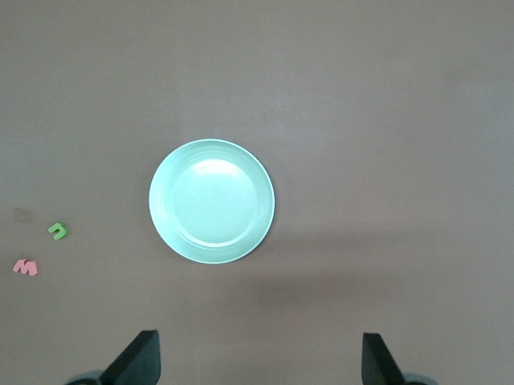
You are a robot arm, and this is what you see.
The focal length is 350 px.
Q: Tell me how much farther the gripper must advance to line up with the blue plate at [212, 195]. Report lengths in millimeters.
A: 408 millimeters.
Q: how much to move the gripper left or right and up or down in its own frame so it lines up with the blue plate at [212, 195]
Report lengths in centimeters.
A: Left by 10.7 centimeters, up by 4.5 centimeters.
